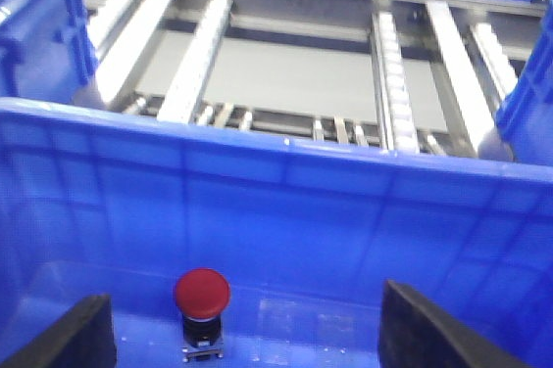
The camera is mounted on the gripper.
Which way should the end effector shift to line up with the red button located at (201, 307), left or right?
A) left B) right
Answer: A
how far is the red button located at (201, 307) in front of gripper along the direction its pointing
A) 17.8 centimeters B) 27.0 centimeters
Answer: A
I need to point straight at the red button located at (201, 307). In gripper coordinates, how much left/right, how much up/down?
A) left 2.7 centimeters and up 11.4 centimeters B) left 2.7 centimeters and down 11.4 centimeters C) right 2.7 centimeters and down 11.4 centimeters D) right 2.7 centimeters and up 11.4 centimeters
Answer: B
